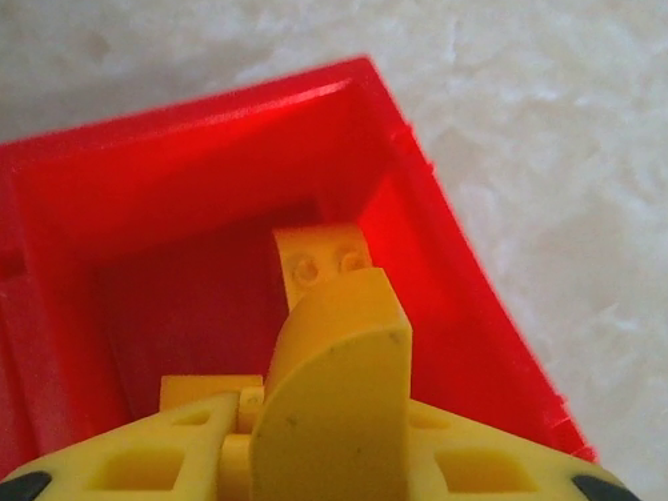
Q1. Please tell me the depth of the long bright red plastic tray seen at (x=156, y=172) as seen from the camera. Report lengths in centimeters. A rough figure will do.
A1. 16

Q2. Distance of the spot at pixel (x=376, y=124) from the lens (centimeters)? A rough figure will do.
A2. 16

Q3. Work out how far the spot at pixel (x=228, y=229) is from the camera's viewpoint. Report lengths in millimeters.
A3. 216

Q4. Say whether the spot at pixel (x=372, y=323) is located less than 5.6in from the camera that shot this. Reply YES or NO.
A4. YES

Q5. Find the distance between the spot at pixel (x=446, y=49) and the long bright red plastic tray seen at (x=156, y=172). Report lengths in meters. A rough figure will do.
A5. 0.18

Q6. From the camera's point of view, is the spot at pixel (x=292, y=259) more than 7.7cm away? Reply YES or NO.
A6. YES

